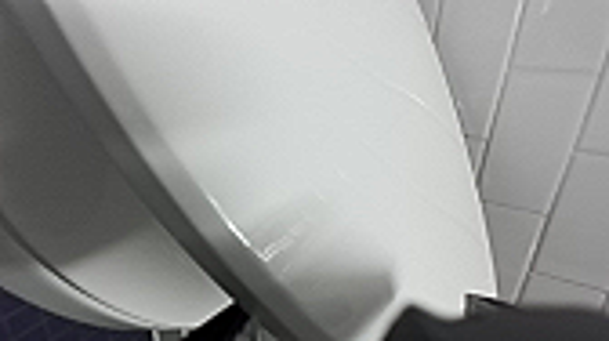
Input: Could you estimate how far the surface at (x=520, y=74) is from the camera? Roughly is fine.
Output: Around 33 cm.
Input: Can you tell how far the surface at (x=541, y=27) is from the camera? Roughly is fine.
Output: Its depth is about 31 cm.
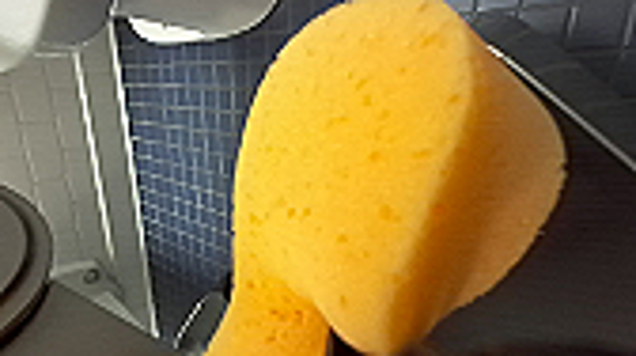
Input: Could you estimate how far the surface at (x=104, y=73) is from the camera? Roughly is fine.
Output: Around 97 cm.
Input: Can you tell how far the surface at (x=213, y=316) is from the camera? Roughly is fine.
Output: Its depth is about 48 cm.
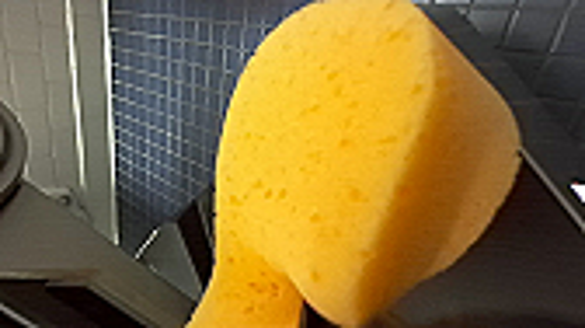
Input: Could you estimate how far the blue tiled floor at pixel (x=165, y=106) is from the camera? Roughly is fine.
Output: Around 89 cm.
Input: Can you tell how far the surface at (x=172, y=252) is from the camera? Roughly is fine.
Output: Its depth is about 49 cm.
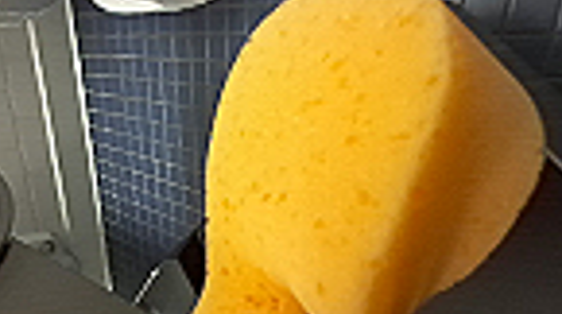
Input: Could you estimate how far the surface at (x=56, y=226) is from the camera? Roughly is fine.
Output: Around 106 cm.
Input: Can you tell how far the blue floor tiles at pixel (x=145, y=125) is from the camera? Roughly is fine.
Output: Its depth is about 91 cm.
